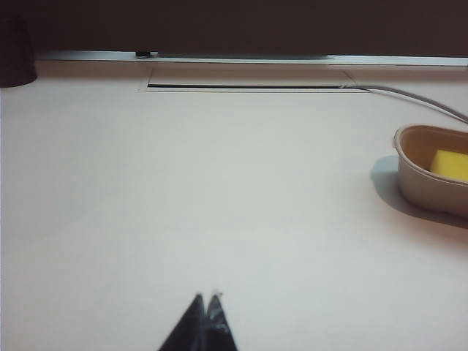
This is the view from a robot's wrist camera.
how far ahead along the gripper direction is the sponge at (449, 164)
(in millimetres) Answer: 232 millimetres.
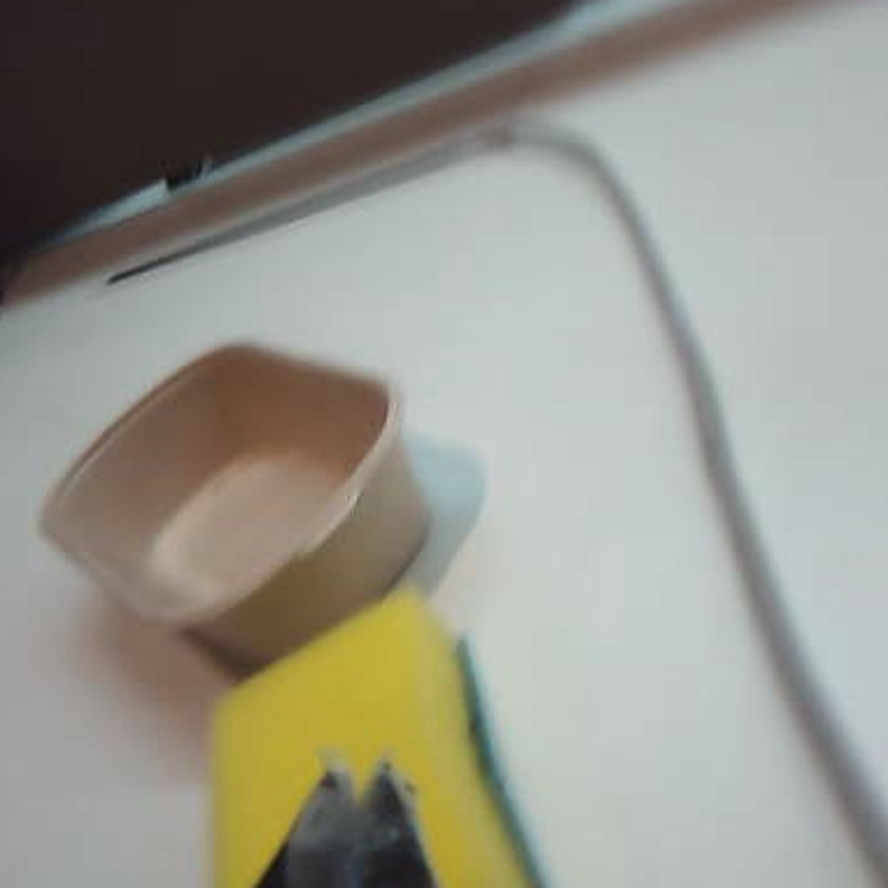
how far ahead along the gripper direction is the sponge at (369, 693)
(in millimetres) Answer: 128 millimetres.
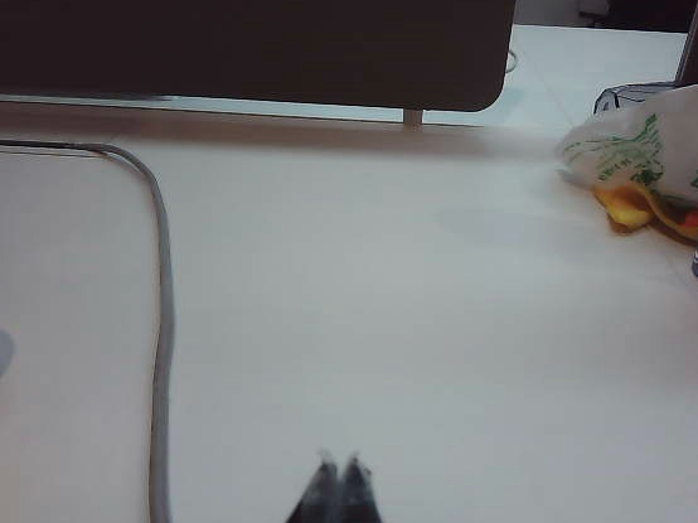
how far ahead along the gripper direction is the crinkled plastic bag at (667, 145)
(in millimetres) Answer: 379 millimetres.
